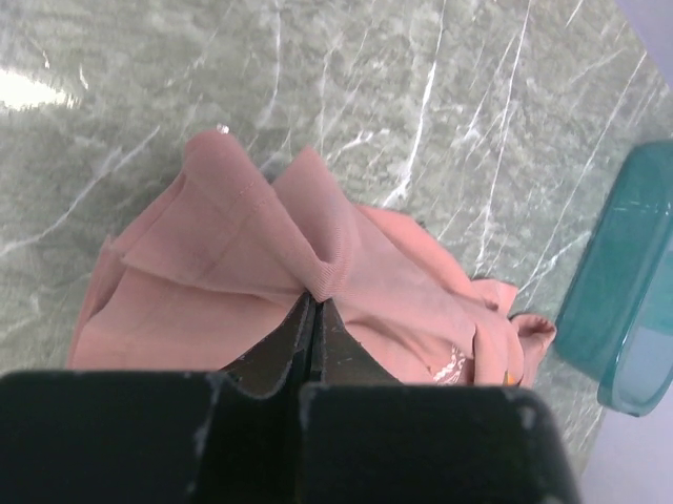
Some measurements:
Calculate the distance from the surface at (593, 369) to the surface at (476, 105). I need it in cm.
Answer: 34.3 centimetres
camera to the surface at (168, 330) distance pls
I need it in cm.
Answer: 22.6 centimetres
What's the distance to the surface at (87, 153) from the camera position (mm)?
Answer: 199 millimetres
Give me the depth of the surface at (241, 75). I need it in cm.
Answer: 23.0 centimetres
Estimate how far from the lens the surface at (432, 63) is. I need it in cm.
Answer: 30.5 centimetres
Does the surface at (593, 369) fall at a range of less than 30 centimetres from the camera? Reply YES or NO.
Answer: NO
